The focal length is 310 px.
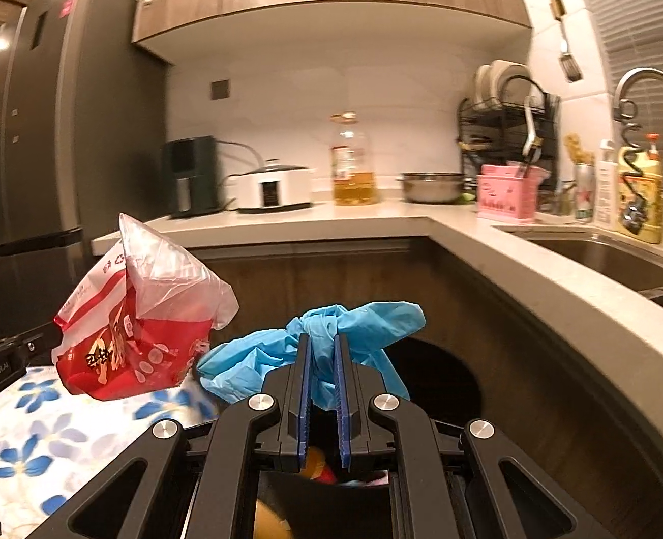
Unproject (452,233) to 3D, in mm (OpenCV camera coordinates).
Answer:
(233, -69, 562)

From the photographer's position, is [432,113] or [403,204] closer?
[403,204]

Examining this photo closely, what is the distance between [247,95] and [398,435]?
1391mm

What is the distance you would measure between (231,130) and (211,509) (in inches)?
54.12

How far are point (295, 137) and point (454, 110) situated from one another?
28.01 inches

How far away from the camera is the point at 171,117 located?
1161 millimetres

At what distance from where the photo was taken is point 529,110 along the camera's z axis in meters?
0.729

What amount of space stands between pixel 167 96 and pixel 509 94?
142.1 cm

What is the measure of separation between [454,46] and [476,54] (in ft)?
0.373

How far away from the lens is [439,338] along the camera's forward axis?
74.3 cm

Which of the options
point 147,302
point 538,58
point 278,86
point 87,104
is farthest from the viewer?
point 278,86

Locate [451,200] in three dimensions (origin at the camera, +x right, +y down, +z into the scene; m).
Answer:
(0.435, -0.249, 1.045)

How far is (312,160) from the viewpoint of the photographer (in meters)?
1.227

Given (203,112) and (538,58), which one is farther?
(203,112)

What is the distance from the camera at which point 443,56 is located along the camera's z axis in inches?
42.59

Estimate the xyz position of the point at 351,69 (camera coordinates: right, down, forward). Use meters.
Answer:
(0.092, -0.849, 1.118)

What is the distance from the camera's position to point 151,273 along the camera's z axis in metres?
0.120

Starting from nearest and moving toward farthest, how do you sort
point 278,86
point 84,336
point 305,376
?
point 305,376 → point 84,336 → point 278,86

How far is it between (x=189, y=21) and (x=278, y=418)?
4.018 ft

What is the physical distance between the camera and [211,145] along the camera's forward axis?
1.059 m

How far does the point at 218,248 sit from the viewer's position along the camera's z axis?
774 mm

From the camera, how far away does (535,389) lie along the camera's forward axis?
1.029 ft

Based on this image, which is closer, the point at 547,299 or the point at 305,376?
the point at 305,376
